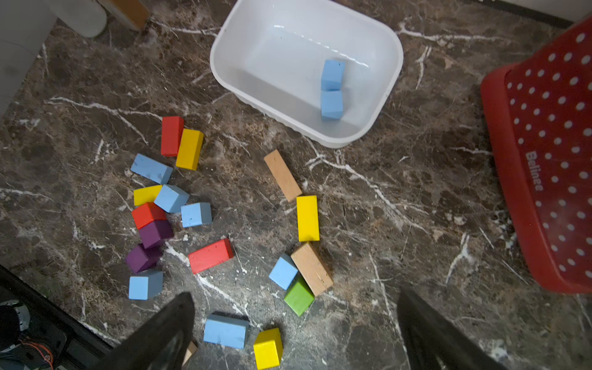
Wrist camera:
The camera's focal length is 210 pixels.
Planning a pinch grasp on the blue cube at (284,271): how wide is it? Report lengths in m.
It's about 0.030 m across.
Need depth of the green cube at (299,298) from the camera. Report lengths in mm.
Close to 273 mm.
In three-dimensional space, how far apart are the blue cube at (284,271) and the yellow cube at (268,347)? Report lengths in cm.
9.2 cm or so.
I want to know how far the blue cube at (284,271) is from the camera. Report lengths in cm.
Its depth is about 27.9 cm.
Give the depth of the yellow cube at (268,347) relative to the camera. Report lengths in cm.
27.0 cm.
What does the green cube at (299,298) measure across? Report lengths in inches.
My estimate is 1.3 in.
